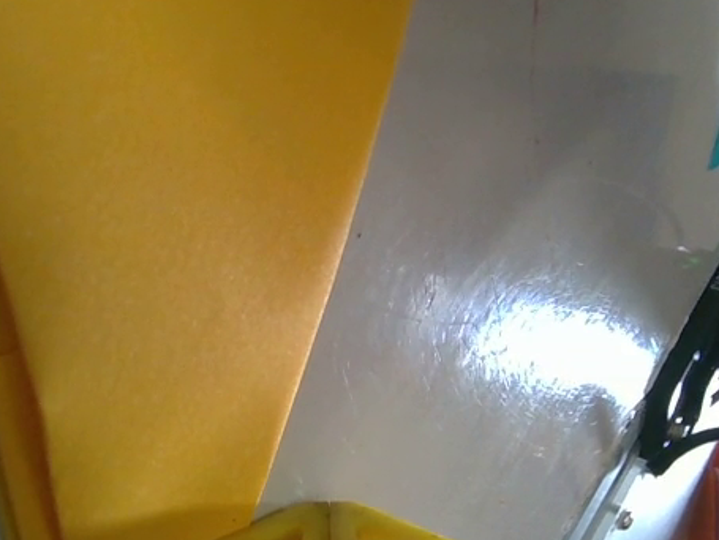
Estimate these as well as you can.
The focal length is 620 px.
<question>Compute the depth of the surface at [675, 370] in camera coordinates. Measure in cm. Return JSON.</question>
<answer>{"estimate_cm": 30.0}</answer>
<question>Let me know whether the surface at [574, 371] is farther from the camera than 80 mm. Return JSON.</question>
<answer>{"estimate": true}</answer>
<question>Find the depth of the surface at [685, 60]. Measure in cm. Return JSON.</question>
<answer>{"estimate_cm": 18.0}</answer>
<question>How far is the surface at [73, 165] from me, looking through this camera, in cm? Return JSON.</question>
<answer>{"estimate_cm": 4.9}</answer>
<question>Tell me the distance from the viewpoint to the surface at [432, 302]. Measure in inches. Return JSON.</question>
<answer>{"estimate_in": 4.1}</answer>
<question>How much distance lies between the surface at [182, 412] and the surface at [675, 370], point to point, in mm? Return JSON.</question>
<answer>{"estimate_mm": 291}</answer>
